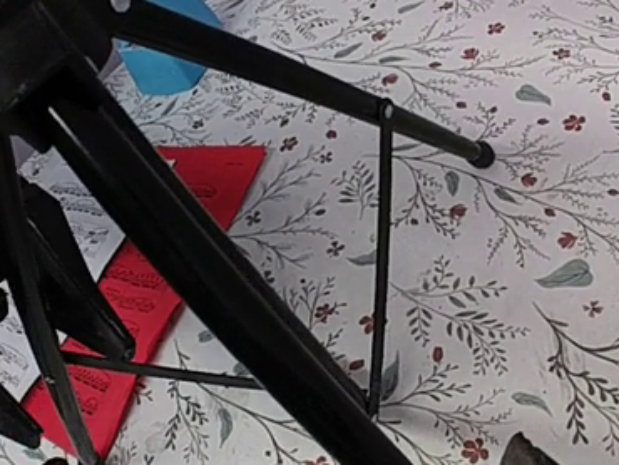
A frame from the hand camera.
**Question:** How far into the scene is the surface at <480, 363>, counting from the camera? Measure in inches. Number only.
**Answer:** 12.0

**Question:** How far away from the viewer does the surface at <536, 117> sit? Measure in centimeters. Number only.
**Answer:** 39.0

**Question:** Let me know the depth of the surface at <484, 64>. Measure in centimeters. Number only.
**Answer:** 44.6

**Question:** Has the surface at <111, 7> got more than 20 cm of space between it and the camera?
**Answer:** Nope.

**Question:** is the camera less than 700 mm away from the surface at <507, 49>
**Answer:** Yep.

